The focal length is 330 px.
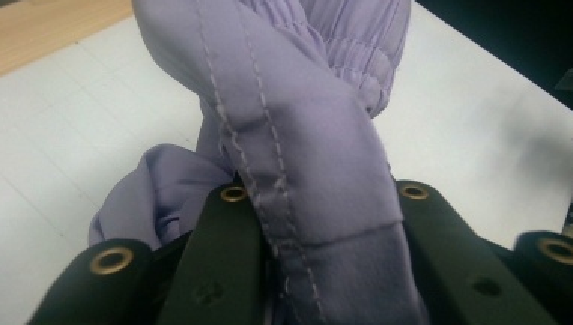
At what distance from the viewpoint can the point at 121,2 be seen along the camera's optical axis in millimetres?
371

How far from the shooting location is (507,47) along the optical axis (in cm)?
52.3

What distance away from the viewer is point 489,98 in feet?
1.35

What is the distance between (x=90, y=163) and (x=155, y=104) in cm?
7.7

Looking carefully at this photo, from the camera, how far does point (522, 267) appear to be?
0.06 metres

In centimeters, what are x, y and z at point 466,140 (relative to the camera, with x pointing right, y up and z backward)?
(20.7, 2.5, -37.1)

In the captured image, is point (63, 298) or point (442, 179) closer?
point (63, 298)

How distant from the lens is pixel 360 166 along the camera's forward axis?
7.1 cm

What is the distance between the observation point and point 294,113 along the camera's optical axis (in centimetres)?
6.9

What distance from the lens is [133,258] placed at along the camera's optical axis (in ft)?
0.21

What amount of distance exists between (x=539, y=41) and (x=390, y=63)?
0.59 meters

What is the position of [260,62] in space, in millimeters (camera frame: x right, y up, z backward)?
(-6, 22, -73)

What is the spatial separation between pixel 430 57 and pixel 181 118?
1.066 ft

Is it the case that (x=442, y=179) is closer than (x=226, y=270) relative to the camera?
No

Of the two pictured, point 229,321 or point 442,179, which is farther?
point 442,179

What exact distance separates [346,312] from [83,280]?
0.05 m

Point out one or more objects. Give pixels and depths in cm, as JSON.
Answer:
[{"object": "cloth", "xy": [309, 158], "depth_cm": 6.8}]

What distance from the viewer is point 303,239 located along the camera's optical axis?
0.227 ft
